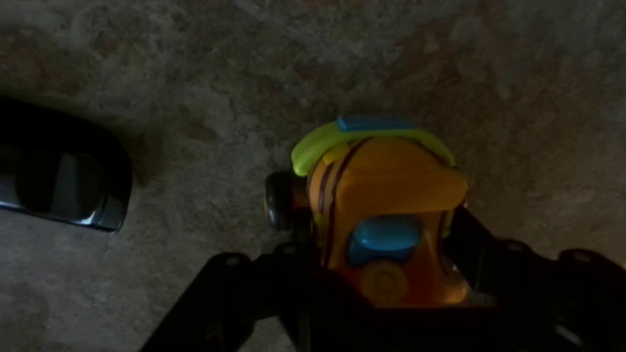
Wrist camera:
Input: Is it pixel [526, 93] or the orange car seen at [398, 188] that's closer to the camera?
A) the orange car seen at [398, 188]
B) pixel [526, 93]
Output: A
Input: Depth estimate for pixel [126, 73], please.
A) 152 millimetres
B) 69 millimetres
Output: A
Input: Which one is more in the foreground, pixel [579, 181] or pixel [433, 126]?
A) pixel [433, 126]
B) pixel [579, 181]
Output: A
